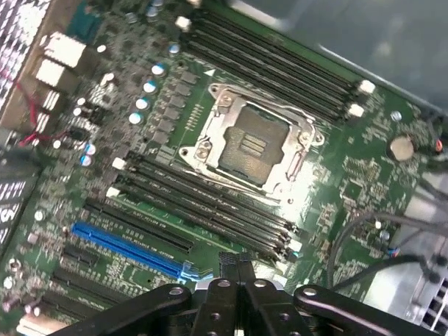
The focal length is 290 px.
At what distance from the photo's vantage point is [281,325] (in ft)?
0.253

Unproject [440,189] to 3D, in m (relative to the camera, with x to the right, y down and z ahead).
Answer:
(0.201, 0.020, 0.265)

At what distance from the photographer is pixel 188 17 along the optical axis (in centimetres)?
21.5

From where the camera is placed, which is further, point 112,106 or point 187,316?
point 112,106

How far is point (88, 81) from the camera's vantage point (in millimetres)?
227

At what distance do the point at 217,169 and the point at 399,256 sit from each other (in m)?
0.174

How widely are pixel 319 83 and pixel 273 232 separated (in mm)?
127

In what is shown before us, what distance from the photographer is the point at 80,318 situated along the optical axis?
0.730 ft

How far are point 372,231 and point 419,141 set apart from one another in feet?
0.290

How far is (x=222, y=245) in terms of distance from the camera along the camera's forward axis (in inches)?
9.28

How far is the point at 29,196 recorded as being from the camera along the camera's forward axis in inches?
8.93

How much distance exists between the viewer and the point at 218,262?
0.777 feet

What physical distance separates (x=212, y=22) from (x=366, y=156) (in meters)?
0.168

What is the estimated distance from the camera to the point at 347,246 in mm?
243

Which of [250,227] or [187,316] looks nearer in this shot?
[187,316]

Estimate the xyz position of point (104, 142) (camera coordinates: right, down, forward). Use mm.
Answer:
(-95, -20, 229)

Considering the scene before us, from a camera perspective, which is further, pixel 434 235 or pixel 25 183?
pixel 434 235
